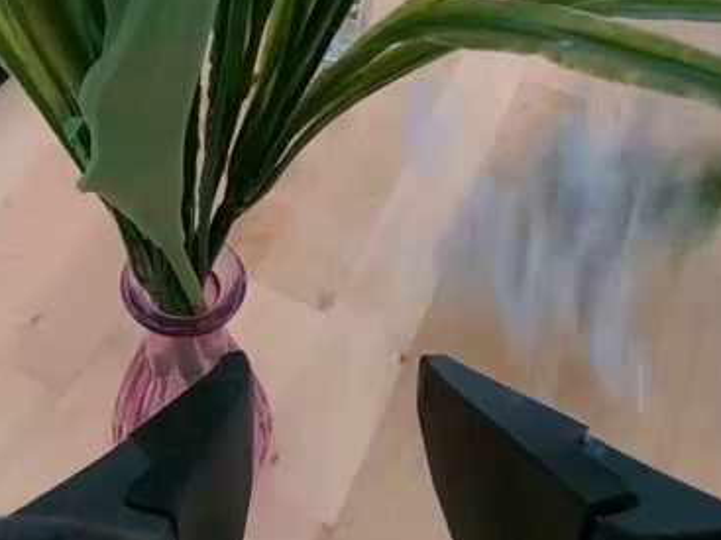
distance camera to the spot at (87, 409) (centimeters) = 28.6
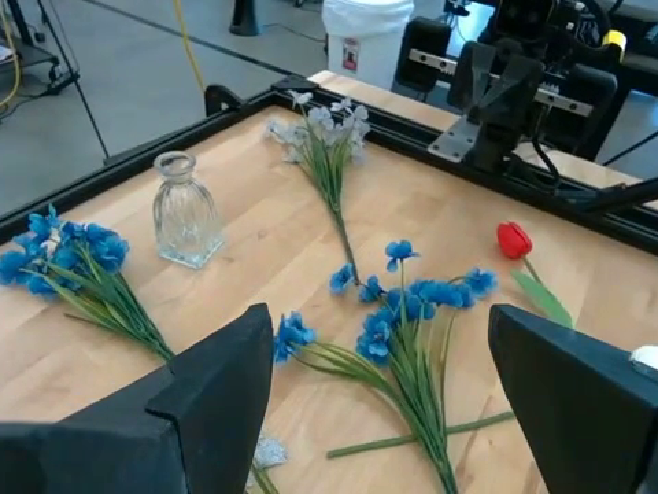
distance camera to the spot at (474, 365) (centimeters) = 40.2
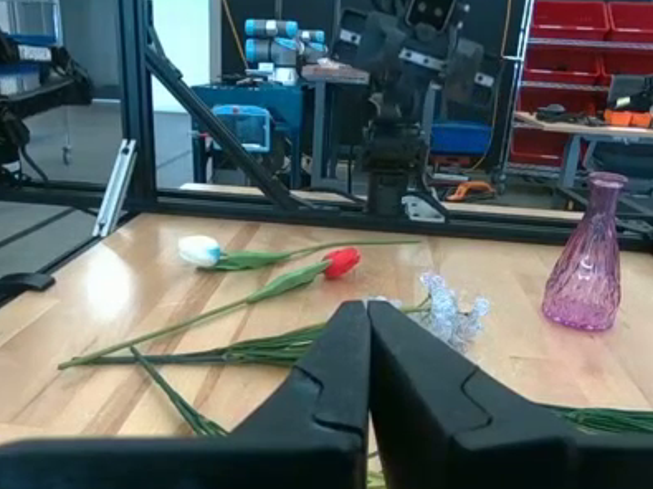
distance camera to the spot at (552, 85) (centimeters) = 389.7
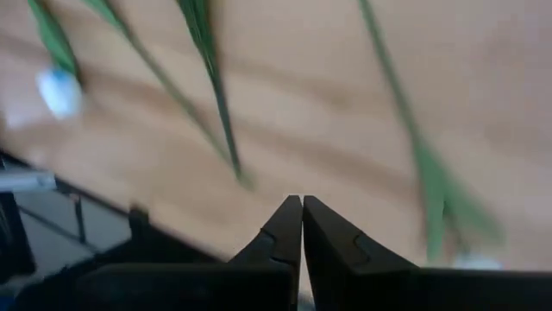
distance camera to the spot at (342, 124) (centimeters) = 22.2
